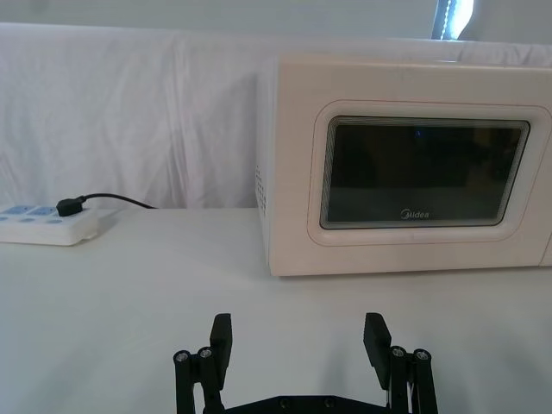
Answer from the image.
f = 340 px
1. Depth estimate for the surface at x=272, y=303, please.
It's 37.0 cm away.
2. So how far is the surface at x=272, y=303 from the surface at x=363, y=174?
roughly 17.0 cm
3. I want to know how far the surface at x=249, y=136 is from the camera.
The camera is 65.2 cm from the surface at x=249, y=136.
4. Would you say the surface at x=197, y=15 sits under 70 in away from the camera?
Yep.
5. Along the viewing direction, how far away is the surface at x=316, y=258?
Around 39.0 cm.
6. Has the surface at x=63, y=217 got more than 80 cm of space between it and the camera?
Nope.
